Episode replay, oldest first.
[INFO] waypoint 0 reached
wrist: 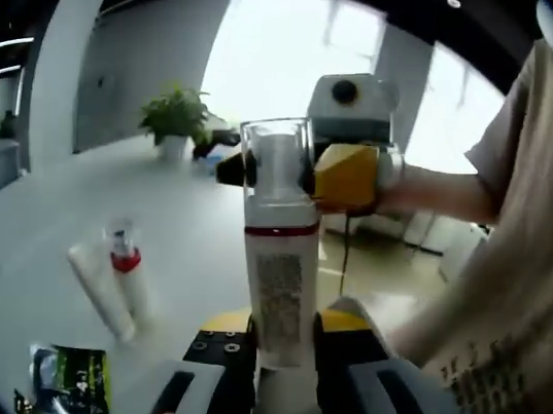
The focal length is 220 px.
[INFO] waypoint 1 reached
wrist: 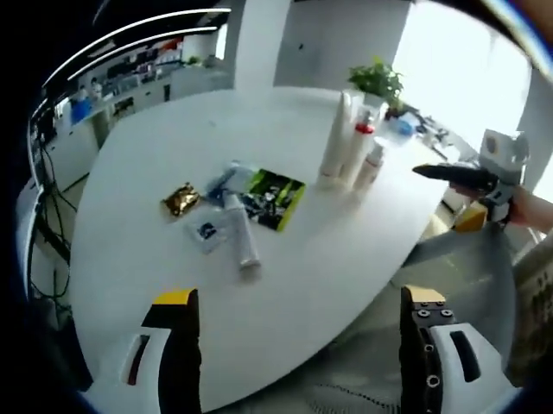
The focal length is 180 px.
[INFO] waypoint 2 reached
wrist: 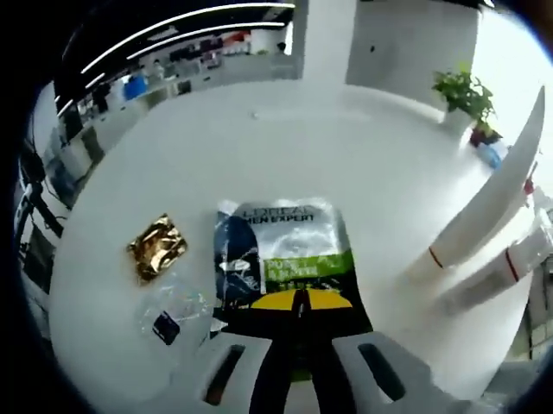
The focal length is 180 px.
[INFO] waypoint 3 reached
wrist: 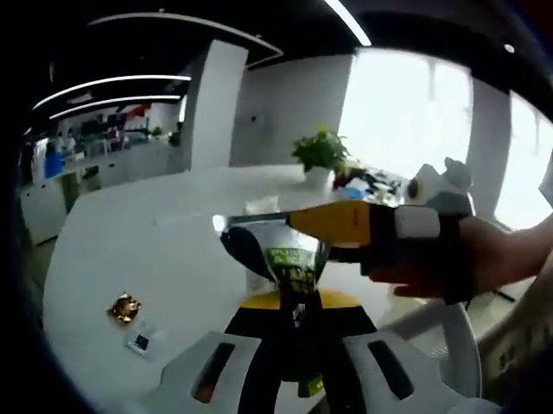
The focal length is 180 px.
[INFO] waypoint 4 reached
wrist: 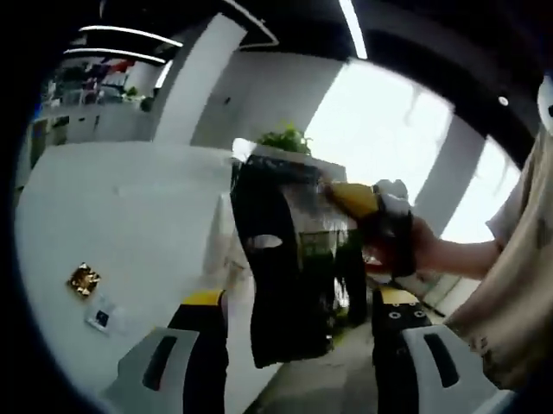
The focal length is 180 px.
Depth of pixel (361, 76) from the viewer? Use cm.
~192.1 centimetres

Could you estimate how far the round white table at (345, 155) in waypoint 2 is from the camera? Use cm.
~25.5 centimetres

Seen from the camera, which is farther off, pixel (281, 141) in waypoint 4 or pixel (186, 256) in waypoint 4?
Pixel (281, 141) in waypoint 4

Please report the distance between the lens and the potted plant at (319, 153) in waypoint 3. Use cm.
~96.7 centimetres

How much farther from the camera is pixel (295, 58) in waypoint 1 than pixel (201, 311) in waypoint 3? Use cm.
196.6 centimetres

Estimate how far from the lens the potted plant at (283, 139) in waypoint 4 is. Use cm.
~100.1 centimetres

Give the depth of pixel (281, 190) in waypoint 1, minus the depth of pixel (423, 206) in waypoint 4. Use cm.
-162.3 centimetres

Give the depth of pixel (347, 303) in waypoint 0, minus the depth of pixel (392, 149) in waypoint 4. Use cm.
-177.8 centimetres

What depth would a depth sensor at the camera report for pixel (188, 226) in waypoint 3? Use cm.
~46.5 centimetres

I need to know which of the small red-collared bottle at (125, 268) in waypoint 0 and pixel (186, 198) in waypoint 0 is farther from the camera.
Pixel (186, 198) in waypoint 0

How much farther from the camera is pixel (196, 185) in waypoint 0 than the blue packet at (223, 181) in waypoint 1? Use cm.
43.2 centimetres

